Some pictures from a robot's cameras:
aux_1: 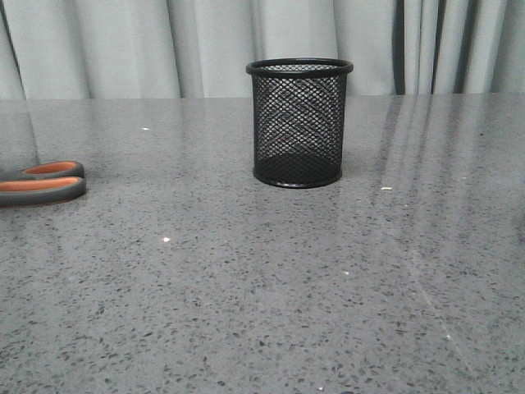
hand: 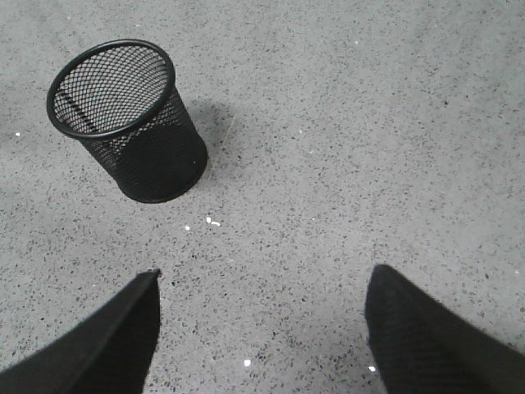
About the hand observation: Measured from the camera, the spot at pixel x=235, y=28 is 43.4 cm away.
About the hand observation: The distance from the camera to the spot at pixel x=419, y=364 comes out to 8.2 cm.
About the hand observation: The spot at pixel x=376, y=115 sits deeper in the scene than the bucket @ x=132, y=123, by 9.6 cm.
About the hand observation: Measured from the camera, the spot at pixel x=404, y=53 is 38.0 cm away.
